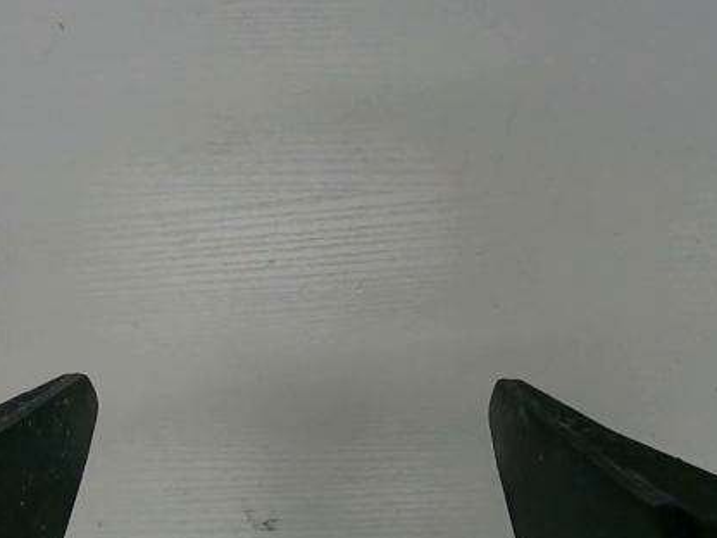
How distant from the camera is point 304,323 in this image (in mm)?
329

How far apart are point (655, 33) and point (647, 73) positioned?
0.066 feet

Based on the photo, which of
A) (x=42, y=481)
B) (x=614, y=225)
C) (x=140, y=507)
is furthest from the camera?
(x=614, y=225)

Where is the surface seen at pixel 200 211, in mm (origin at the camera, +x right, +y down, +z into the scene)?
(-78, -28, 329)

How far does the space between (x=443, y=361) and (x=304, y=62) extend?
16.2cm

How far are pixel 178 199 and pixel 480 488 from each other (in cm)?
20.5

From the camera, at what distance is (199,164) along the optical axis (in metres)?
0.331

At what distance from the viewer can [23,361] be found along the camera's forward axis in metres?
0.320

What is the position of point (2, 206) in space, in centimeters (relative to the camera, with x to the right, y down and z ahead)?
(-17.6, -3.1, 32.4)

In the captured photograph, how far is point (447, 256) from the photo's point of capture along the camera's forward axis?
0.335 metres

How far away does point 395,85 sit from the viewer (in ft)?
1.111

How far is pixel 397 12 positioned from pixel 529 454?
0.883 feet

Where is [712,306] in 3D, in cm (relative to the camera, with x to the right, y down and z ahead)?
(17.4, 1.9, 34.1)

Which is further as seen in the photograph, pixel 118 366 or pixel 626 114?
pixel 626 114

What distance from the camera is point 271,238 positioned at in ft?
1.084

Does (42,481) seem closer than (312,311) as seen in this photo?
Yes

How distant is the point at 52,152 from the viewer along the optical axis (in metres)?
0.327

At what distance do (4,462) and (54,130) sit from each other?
0.867 ft

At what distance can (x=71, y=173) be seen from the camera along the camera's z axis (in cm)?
32.7

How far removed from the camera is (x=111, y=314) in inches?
12.74

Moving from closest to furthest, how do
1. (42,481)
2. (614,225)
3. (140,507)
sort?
(42,481)
(140,507)
(614,225)

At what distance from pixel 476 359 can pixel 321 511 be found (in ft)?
0.349
